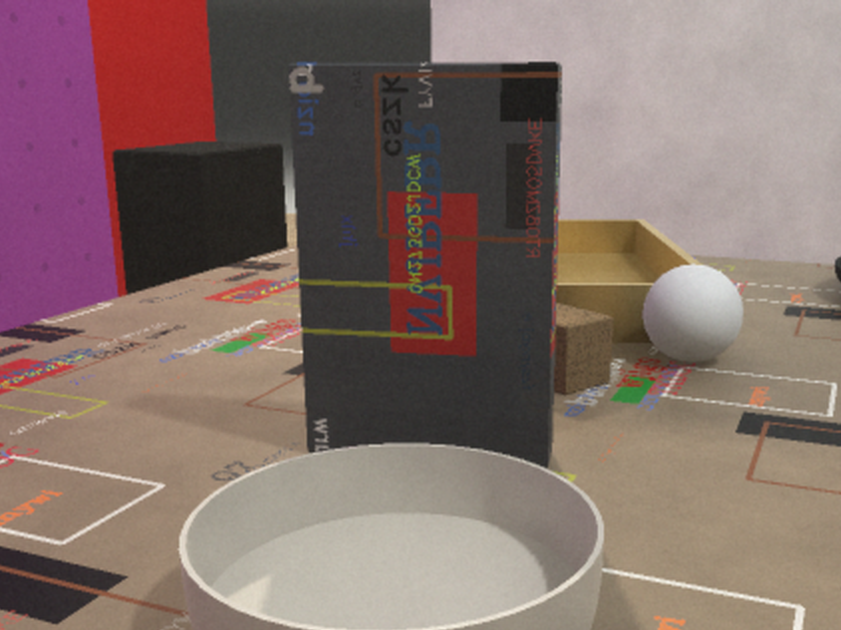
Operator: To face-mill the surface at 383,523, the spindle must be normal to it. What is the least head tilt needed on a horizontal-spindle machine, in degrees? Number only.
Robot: 89
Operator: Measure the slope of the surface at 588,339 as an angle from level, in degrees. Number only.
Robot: 90
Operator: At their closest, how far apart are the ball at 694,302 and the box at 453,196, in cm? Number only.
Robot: 10.8
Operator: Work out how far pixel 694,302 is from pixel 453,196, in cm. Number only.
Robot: 15.2
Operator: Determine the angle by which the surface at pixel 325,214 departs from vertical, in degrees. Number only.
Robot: 0
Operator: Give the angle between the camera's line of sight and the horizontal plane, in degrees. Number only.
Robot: 14
